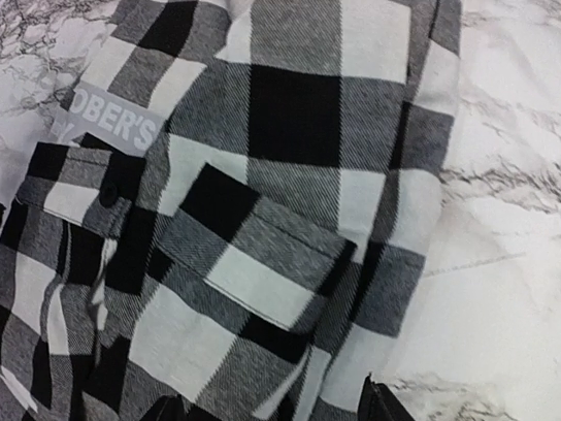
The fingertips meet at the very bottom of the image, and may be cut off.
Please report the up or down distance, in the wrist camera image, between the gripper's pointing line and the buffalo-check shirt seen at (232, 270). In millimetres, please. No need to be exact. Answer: up: 14
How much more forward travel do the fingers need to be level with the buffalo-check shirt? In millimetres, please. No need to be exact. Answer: 56
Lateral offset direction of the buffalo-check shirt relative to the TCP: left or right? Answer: left
